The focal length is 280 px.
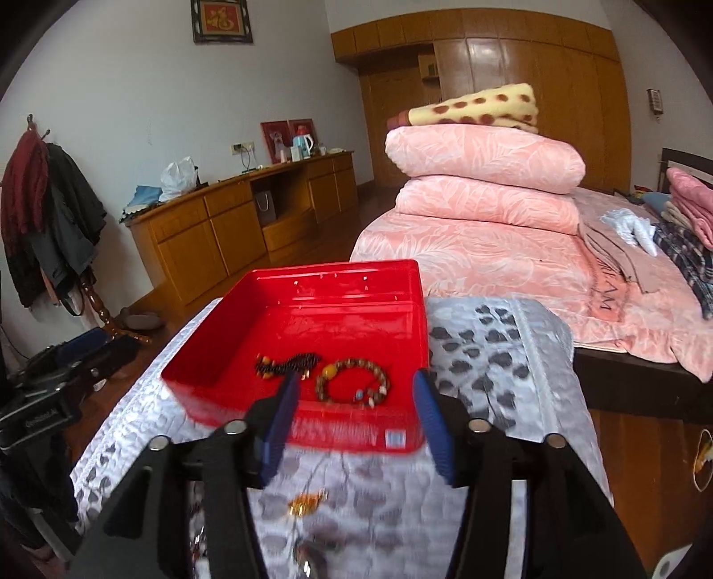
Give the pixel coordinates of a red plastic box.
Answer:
(209, 356)

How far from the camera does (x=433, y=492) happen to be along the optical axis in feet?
0.54

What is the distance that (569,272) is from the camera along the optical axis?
51.8 centimetres

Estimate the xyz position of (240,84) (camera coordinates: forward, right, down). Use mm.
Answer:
(1694, -1037, -1953)

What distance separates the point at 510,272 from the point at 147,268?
1.97m

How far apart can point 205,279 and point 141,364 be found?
654 millimetres

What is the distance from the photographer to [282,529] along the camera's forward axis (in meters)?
0.15

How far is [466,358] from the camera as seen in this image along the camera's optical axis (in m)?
0.28

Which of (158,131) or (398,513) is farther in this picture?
(158,131)

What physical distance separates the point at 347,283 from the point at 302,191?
2077 millimetres

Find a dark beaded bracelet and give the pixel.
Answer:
(290, 363)

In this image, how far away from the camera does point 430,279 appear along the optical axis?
697mm

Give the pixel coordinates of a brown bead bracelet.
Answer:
(352,382)

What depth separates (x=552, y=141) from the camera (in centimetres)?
56.7

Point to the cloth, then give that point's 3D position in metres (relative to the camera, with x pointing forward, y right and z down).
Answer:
[499,339], at (0.290, 0.169, 0.042)

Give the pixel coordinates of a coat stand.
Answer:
(53,214)

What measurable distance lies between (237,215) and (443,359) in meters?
1.71

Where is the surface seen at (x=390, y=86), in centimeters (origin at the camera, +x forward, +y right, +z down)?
(296.5, 47.5, -308.5)

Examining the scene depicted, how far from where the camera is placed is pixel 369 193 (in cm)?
358.0

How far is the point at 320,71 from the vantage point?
8.011 ft

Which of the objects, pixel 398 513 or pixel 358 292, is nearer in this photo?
pixel 398 513

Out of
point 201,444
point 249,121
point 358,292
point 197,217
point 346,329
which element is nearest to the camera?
point 201,444
